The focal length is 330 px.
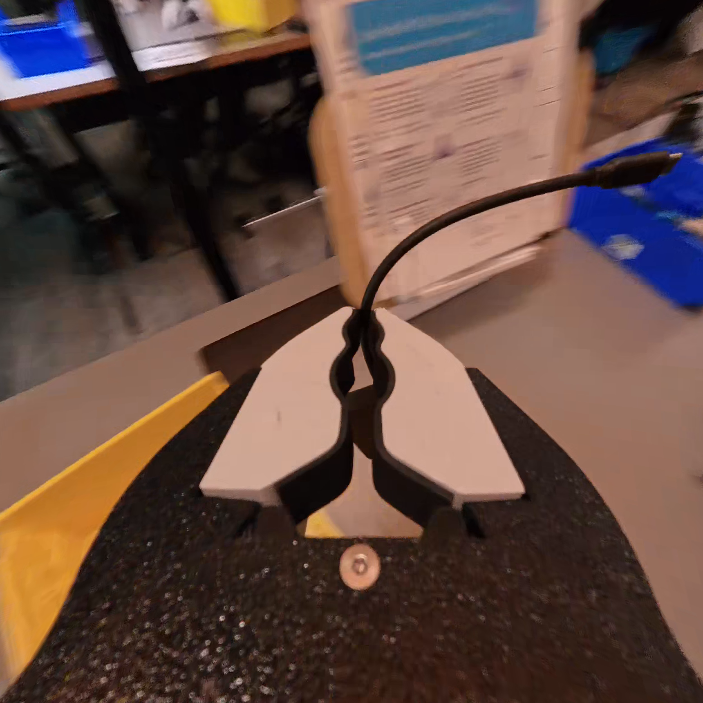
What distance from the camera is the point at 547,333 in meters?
0.496

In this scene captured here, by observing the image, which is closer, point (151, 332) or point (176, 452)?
point (176, 452)

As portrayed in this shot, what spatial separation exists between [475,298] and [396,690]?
21.62 inches

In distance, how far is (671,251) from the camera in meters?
0.481

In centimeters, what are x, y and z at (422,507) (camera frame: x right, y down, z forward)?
(1.5, 3.2, 6.9)

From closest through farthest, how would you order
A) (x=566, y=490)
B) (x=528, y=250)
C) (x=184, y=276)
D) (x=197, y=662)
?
1. (x=197, y=662)
2. (x=566, y=490)
3. (x=528, y=250)
4. (x=184, y=276)

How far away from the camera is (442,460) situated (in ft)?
0.226

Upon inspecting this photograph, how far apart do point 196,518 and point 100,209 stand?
2293 millimetres

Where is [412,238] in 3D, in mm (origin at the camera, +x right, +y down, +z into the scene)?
(24, -43, 123)

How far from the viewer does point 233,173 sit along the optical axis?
6.427 feet

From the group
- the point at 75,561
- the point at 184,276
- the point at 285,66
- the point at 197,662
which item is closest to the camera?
the point at 197,662

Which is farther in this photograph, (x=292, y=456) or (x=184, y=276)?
(x=184, y=276)

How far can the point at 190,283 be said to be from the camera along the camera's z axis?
153.4 cm

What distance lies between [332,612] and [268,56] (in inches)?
66.45

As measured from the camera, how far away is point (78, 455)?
421 millimetres

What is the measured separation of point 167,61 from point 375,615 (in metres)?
1.553

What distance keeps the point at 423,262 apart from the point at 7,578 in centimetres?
47.0

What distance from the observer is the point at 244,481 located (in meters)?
0.066

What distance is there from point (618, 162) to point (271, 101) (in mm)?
2741

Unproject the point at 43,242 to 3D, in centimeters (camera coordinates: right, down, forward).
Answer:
(-152.8, -55.3, 168.7)

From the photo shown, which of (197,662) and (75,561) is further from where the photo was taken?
(75,561)

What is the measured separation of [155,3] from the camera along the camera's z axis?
129.7cm

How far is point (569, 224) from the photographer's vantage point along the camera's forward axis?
0.614 metres
